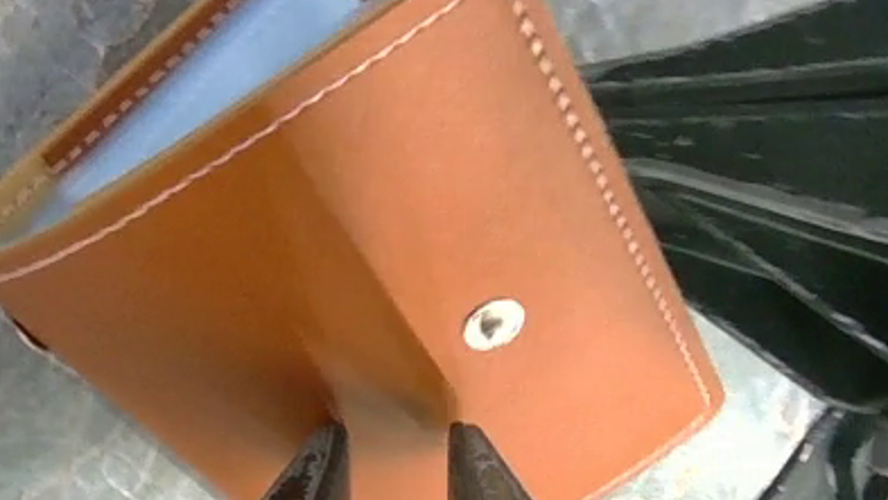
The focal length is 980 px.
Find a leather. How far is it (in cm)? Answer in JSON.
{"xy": [256, 286], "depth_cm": 12.3}
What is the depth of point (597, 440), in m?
0.16
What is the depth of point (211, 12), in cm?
13.3
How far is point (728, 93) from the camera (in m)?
0.12
